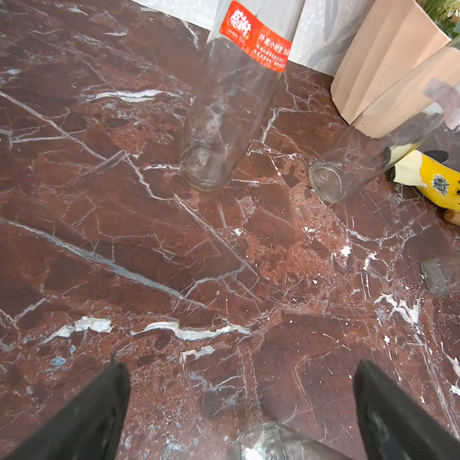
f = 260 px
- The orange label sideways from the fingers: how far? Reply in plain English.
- 20 millimetres to the right, approximately.
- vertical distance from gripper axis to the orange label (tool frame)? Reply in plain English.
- Shift 112 millimetres up to line up.
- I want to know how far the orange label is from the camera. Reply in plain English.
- Its depth is about 184 millimetres.
